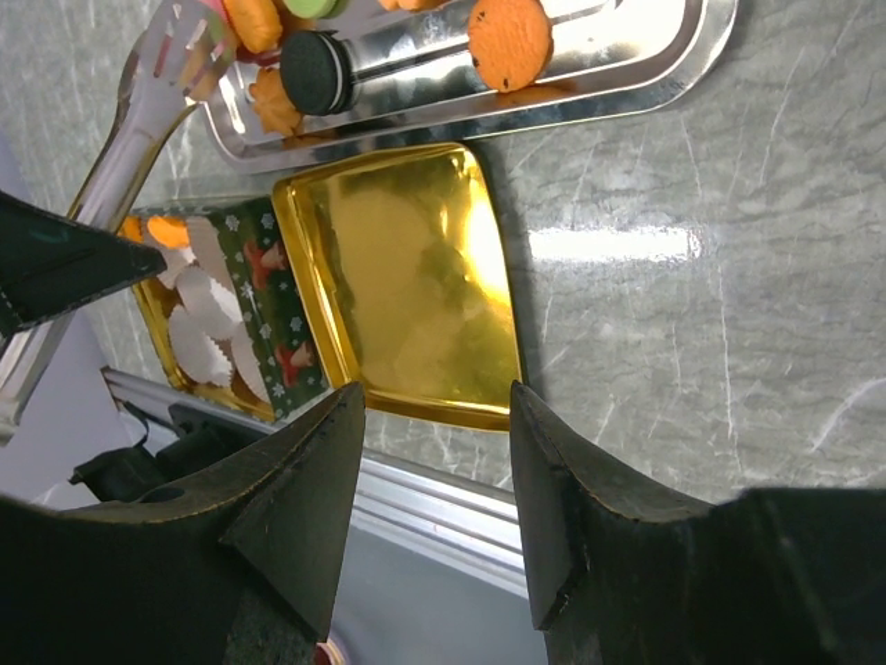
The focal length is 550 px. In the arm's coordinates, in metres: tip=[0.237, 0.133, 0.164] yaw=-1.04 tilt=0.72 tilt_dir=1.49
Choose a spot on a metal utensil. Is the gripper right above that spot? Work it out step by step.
Metal utensil: pixel (176, 63)
Spot straight below the gripper: (634, 244)
Error right in the image ≈ -0.259 m
Error up in the image ≈ 0.077 m
Image right, in the arm's axes = (cos(yaw), sin(yaw)) = (cos(-1.04), sin(-1.04)) = (0.506, -0.862)
Image up, in the arm's axes = (-sin(yaw), cos(yaw)) = (0.862, 0.506)
Move = error right · image right + error up · image up = -0.259 · (0.506, -0.862) + 0.077 · (0.862, 0.506) = (-0.065, 0.262) m
Target = tip + move = (0.237, 0.133) + (-0.065, 0.262) = (0.172, 0.395) m
Distance to move = √((-0.065)² + 0.262²) = 0.270 m
Lined up (within 0.02 m)? 0.270 ≥ 0.02, so no
